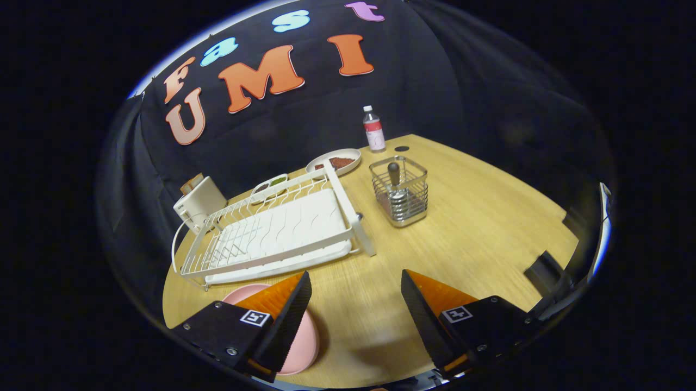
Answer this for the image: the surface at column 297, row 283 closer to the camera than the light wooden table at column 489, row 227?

yes

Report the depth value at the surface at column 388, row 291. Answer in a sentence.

The estimated depth of the surface at column 388, row 291 from the camera is 19.8 centimetres.

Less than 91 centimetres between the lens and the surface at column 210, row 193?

yes

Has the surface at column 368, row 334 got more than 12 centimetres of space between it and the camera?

yes

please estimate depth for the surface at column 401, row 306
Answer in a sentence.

The depth of the surface at column 401, row 306 is 17.3 centimetres.

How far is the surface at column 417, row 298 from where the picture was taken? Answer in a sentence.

Looking through the camera, the surface at column 417, row 298 is about 9.2 centimetres away.

